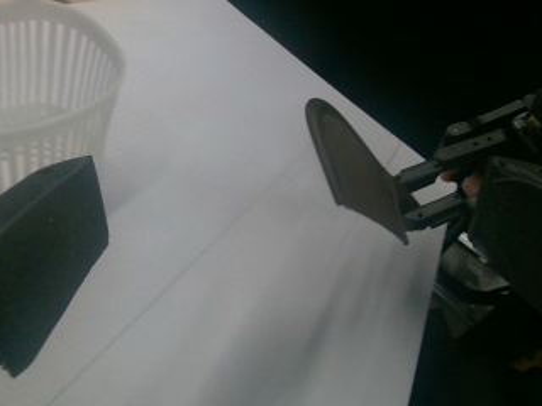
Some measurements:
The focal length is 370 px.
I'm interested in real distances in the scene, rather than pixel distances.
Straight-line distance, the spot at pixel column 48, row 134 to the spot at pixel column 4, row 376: 12.8cm.
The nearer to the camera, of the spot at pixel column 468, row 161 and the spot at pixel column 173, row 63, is the spot at pixel column 468, row 161.
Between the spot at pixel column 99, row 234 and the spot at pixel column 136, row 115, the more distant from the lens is the spot at pixel column 136, row 115.
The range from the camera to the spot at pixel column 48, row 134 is 18.3cm.
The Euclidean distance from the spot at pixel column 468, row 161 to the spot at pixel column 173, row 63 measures 32.2cm.
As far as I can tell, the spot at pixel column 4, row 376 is 18.7cm from the camera.
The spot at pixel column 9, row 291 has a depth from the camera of 5.7cm.
